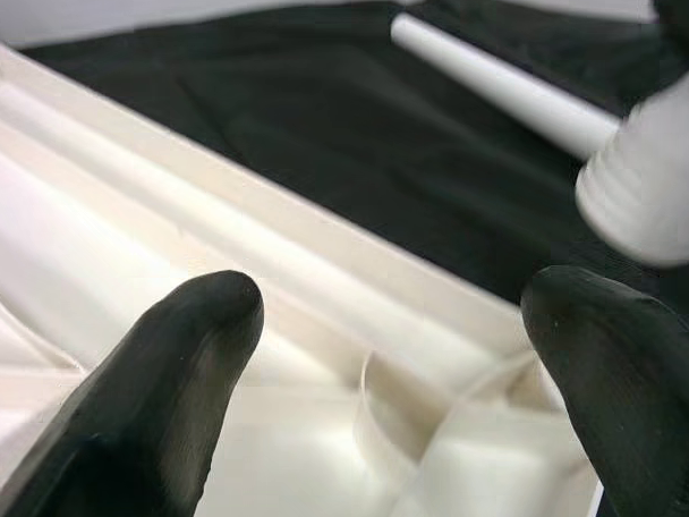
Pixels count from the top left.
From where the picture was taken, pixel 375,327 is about 220 mm away.
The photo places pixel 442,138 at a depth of 377 mm.
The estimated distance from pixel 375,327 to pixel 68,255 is 170 mm.
